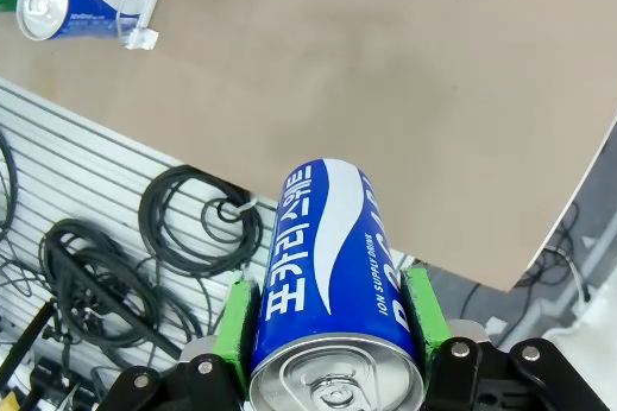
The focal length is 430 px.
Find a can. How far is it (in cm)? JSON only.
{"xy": [337, 380], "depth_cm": 10.5}
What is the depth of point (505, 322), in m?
1.633
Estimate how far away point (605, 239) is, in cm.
157.5
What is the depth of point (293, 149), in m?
0.420
